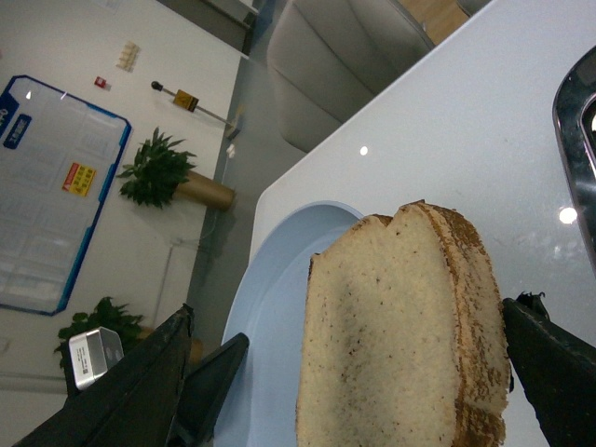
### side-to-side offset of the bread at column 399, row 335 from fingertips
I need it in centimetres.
2.2 to the right

